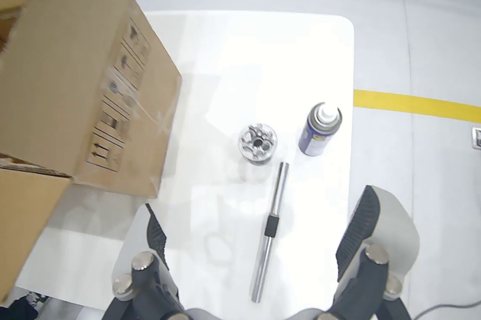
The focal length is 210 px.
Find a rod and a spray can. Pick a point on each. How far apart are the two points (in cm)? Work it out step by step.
Rod: at (278, 195), depth ≈ 34.7 cm
Spray can: at (316, 138), depth ≈ 28.5 cm
Difference in the image plane ≈ 9.7 cm
Depth difference = 34.7 - 28.5 = 6.2 cm
Straight-line distance = sqrt(difference in the image plane^2 + depth difference^2) = sqrt(9.7^2 + 6.2^2) = 11.5 cm
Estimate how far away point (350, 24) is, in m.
0.392
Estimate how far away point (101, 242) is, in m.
0.356
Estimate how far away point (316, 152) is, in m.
0.338
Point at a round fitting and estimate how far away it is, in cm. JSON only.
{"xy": [256, 143], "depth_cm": 31.0}
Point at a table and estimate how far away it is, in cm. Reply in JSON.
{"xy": [261, 61], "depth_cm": 38.9}
